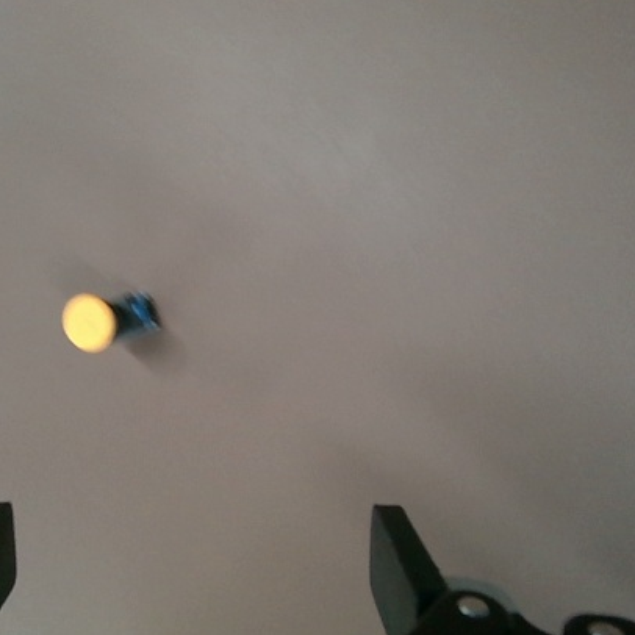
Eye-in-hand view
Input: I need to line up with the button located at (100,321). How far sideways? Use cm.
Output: left 8.0
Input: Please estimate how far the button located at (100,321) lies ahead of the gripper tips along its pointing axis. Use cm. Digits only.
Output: 25.9
